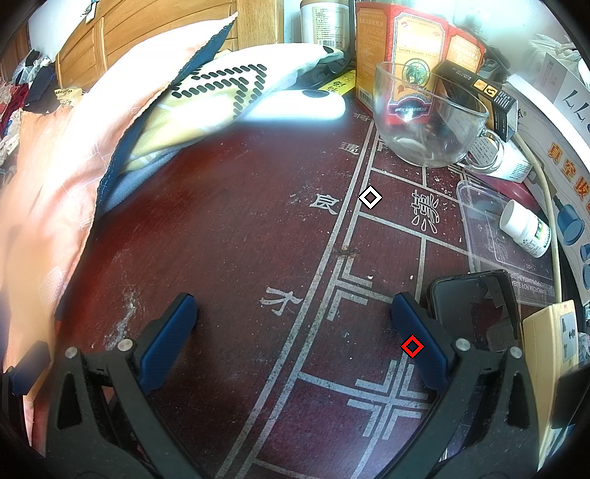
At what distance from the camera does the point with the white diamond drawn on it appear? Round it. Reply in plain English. Around 15 centimeters.
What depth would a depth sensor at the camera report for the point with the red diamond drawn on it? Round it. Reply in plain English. That's 8 centimeters.
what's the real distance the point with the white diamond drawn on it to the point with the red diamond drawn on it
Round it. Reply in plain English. I get 11 centimeters.
